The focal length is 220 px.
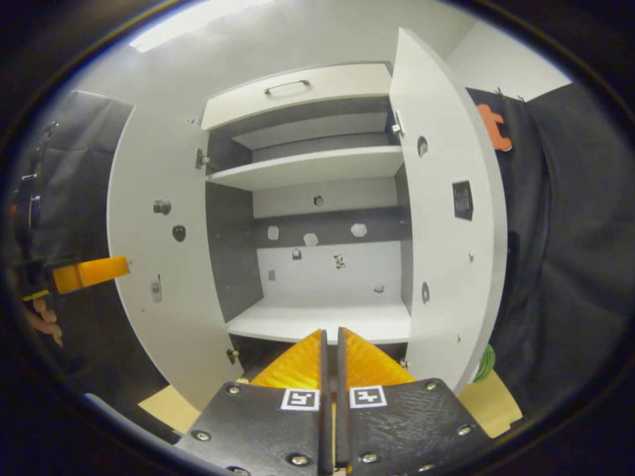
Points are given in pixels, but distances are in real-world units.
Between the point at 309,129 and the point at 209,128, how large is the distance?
25.7cm

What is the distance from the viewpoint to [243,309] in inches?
21.84

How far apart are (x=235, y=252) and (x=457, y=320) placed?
1.717 feet

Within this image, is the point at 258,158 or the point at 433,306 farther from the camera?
the point at 258,158

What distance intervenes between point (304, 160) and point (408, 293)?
42.4 cm

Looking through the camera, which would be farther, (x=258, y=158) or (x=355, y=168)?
(x=258, y=158)

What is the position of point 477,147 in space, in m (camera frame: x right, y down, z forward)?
(0.120, -0.080, 0.112)

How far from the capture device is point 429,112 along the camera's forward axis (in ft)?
0.581

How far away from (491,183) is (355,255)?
48.7 centimetres

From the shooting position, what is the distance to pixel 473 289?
0.463 ft

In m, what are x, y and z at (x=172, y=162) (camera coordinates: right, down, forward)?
(-0.281, -0.166, 0.311)

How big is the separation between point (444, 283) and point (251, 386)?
9.24 inches

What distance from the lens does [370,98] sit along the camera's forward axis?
0.338 metres

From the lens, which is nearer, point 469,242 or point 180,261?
point 469,242

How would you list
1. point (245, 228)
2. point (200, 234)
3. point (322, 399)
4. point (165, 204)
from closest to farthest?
point (322, 399), point (165, 204), point (200, 234), point (245, 228)

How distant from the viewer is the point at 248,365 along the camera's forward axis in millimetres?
514

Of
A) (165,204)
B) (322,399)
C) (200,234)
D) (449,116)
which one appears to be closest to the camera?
(322,399)

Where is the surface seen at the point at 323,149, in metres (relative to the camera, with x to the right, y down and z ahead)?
(0.014, -0.294, 0.567)

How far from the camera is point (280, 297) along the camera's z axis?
0.655 m

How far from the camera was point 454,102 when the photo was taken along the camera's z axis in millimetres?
118

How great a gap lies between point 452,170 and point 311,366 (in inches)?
8.48

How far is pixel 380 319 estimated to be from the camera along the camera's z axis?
0.478 metres

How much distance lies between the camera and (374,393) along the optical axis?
0.058m
